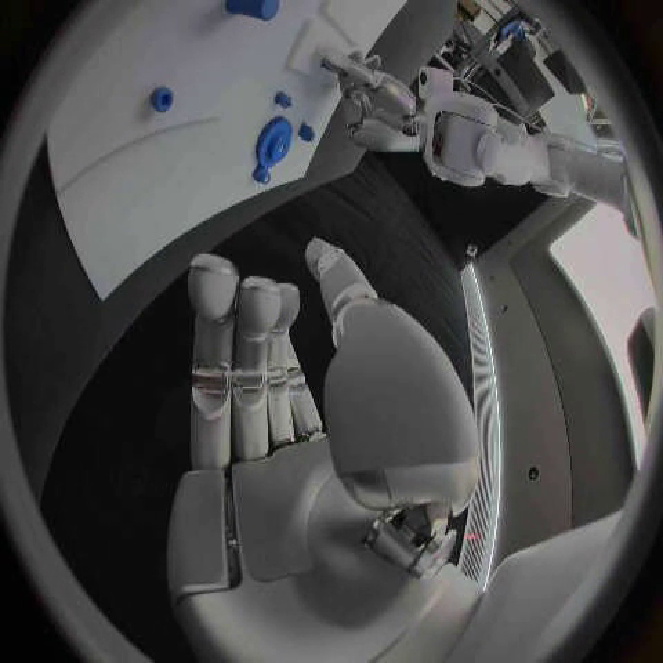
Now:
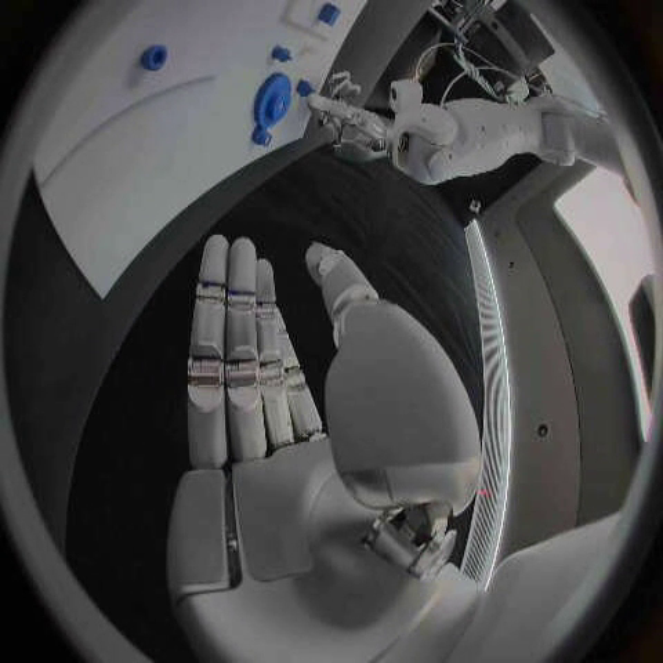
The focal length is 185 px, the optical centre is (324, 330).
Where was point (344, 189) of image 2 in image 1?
[344, 228]
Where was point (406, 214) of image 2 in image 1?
[403, 256]
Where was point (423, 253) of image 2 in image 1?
[418, 295]
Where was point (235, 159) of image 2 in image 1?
[235, 193]
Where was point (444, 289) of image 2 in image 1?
[437, 331]
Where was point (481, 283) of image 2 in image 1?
[475, 325]
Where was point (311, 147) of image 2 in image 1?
[311, 186]
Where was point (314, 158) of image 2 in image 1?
[317, 194]
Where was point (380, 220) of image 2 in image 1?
[377, 260]
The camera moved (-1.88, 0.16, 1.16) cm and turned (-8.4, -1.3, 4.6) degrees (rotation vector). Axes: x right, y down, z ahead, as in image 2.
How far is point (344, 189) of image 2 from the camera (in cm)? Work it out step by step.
Match in image 1: (344, 228)
Lens distortion: too large to triangulate
Depth ~ 103.8 cm
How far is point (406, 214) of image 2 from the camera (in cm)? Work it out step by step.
Match in image 1: (403, 256)
Lens distortion: too large to triangulate
Depth ~ 128.0 cm
